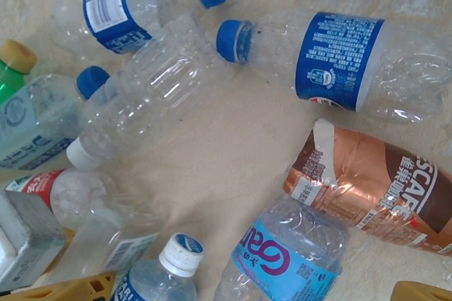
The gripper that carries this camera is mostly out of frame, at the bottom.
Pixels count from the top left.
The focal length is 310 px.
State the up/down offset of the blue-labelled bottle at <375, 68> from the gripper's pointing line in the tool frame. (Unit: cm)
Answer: 5.4 cm up
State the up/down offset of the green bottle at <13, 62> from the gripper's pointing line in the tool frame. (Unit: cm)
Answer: 4.5 cm up
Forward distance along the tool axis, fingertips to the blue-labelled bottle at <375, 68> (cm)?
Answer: 11.7 cm
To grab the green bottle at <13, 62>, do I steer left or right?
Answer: left
